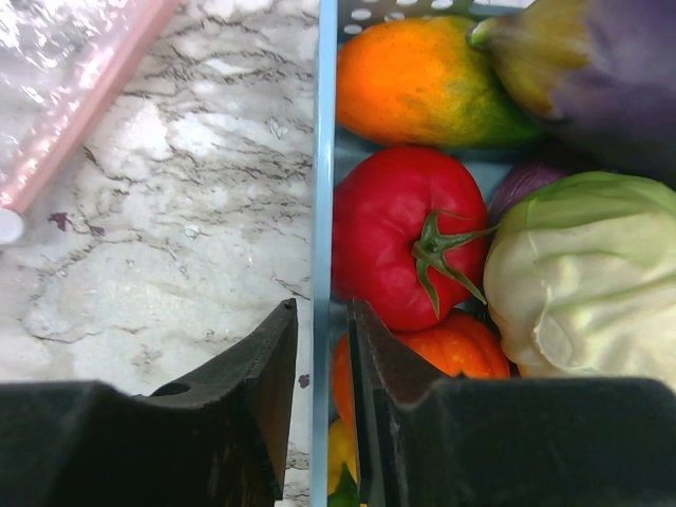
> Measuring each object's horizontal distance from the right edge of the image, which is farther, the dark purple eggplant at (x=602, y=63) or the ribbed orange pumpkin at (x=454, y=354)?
the ribbed orange pumpkin
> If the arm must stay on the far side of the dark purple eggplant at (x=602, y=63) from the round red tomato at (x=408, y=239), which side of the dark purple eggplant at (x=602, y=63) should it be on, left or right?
right
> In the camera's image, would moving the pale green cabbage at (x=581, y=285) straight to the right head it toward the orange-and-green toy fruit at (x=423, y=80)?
no
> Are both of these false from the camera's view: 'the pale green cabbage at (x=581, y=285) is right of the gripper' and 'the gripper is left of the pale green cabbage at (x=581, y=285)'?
no
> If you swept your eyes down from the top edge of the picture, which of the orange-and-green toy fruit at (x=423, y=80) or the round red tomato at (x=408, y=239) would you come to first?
the orange-and-green toy fruit
